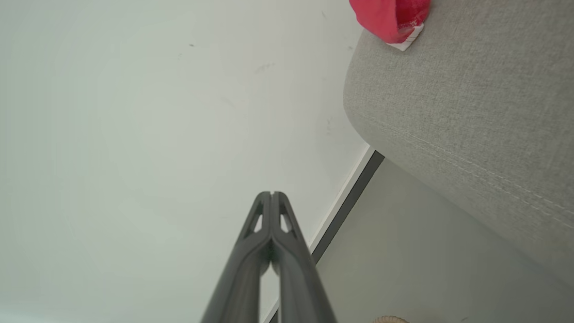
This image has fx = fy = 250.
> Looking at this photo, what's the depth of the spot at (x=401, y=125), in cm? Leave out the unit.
27.6
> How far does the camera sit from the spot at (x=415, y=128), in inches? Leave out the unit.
9.9
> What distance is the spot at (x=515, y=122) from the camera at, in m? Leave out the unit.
0.162
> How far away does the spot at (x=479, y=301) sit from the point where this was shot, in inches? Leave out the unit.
16.4
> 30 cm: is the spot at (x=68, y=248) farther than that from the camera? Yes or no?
Yes
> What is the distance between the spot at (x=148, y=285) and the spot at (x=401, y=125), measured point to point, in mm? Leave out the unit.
880
